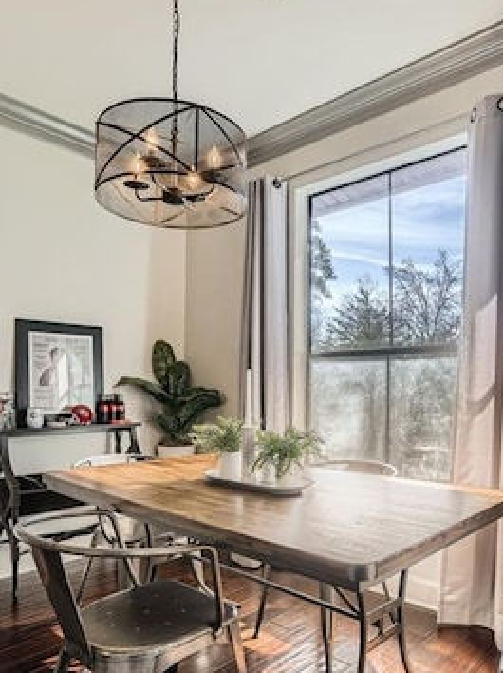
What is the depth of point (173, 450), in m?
3.670
